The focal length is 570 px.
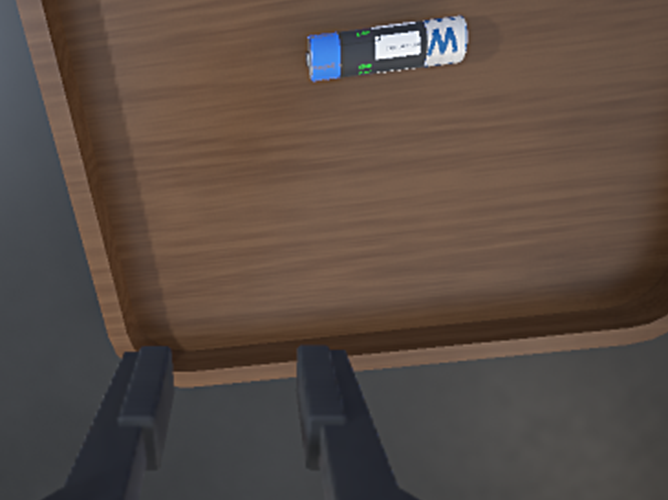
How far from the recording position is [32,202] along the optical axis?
0.21m

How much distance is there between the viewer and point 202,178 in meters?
0.22

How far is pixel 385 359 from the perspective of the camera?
24.1 cm

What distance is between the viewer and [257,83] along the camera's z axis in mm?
207

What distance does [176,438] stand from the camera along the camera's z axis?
266mm

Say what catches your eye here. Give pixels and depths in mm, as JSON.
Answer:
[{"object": "tray", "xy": [418, 174], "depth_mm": 229}, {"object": "battery", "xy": [387, 48], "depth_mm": 196}]

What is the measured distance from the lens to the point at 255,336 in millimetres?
247

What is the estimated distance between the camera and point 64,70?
184 mm
